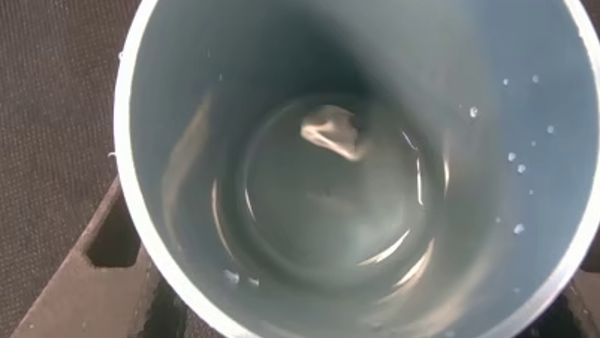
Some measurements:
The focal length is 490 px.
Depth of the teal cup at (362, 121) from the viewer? Somewhere near 0.190 m.
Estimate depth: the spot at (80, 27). The spot at (80, 27) sits about 0.179 m away.
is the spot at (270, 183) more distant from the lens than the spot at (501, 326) Yes.
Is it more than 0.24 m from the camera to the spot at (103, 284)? No.
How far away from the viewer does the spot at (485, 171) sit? 0.137 m.
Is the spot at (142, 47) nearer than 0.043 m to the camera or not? No.
